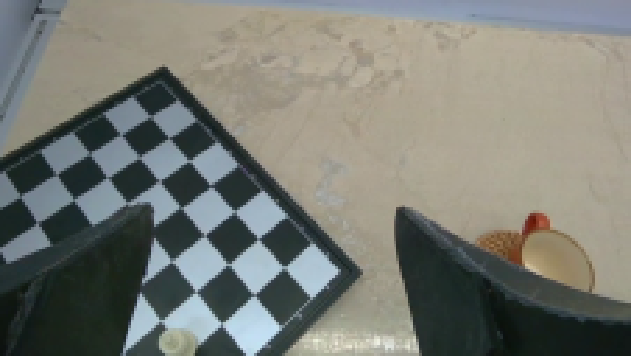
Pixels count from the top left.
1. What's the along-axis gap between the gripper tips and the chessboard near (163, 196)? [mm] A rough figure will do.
Moving straight along its axis, the tool tip reaches the level of the chessboard near (163, 196) after 149 millimetres.
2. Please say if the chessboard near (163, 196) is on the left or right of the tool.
From the hand's current position, the chessboard near (163, 196) is to the left.
